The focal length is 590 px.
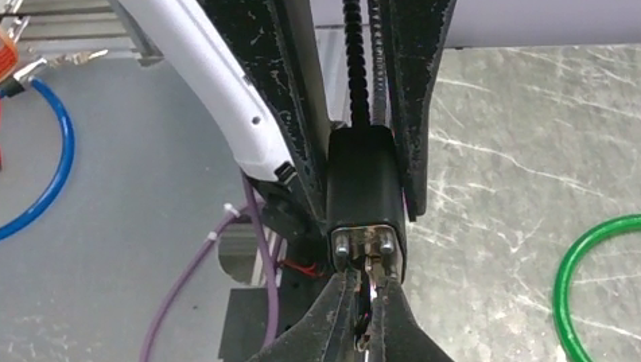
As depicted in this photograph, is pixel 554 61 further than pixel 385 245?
Yes

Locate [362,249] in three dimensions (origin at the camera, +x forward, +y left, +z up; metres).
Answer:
(0.137, -0.010, -0.016)

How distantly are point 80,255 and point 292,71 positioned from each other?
1.729ft

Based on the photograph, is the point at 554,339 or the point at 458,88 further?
the point at 458,88

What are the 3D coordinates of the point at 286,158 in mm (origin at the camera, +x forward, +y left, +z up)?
(414, 22, 15)

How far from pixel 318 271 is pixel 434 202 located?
0.426 ft

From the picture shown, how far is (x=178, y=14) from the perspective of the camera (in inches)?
14.24

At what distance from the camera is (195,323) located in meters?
0.526

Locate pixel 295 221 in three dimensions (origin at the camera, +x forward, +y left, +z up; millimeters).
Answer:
(436, 17, -30)

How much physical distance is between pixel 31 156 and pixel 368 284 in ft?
2.103

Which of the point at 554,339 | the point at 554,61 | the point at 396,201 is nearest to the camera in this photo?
the point at 396,201

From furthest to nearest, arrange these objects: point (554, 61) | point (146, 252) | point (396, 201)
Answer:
point (554, 61) > point (146, 252) > point (396, 201)

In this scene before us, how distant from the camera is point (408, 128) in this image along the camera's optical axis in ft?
0.457

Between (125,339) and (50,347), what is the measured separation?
70mm

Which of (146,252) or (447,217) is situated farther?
(146,252)

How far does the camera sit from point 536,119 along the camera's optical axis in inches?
23.10

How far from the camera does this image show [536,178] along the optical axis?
546 millimetres

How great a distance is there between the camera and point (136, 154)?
2.170 ft

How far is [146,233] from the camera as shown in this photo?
59.6cm

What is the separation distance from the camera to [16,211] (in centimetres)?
64.4

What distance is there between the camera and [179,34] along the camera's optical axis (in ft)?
1.206

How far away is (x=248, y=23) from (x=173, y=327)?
0.452 m

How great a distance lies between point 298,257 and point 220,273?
77mm
